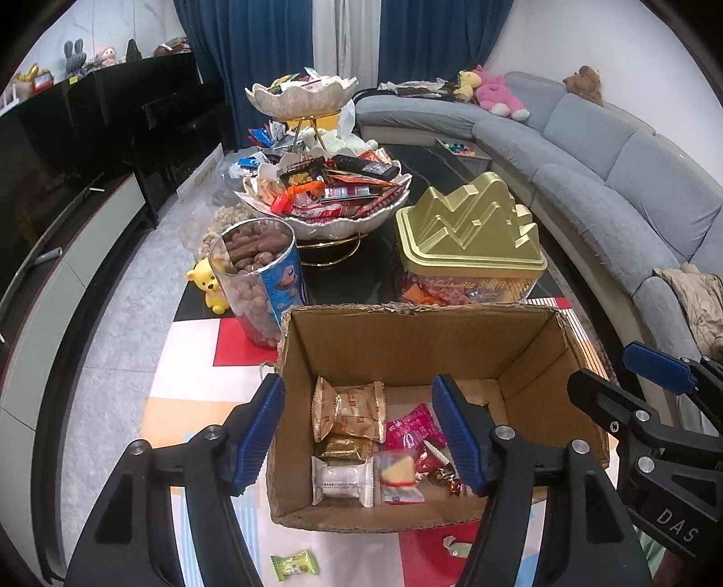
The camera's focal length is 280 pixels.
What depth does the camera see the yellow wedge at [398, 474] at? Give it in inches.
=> 8.8 in
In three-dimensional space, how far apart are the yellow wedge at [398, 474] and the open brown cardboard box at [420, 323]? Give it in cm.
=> 14.5 cm
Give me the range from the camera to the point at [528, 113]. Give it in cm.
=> 141.5 cm
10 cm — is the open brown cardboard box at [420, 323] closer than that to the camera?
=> No
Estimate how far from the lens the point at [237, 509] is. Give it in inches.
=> 8.7 in
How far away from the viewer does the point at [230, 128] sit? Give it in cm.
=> 187.7 cm
